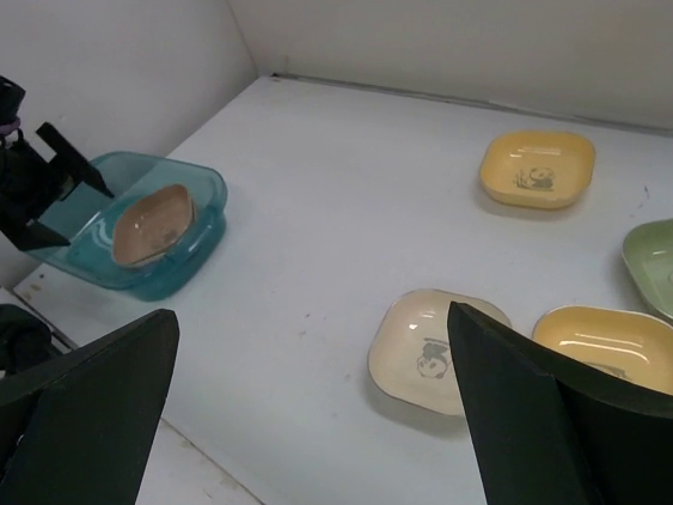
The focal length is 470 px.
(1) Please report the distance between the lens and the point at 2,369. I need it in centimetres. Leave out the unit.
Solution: 54.5
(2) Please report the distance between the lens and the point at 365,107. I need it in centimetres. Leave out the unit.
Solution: 91.7
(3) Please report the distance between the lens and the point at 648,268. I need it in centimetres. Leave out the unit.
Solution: 54.0
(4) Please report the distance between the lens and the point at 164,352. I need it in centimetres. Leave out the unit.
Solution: 13.5
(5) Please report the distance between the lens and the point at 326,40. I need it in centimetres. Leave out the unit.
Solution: 96.4
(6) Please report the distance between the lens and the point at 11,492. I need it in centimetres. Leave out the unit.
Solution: 7.0
